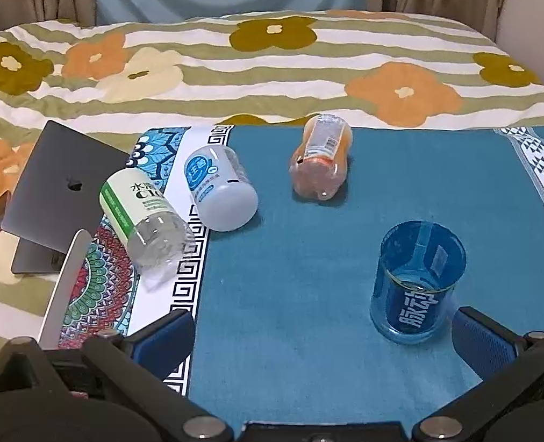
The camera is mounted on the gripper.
Euclidean distance point x=51, y=304 to point x=428, y=322 (centimeters): 32.3
farther one between point x=136, y=113 and point x=281, y=351: point x=136, y=113
viewer distance to point x=35, y=80 (centimeters): 103.4
range to point x=209, y=397 (centimeters): 29.9
dist point x=209, y=397 to point x=60, y=309 (centimeters): 16.0
depth to point x=428, y=322 (centimeters): 29.0
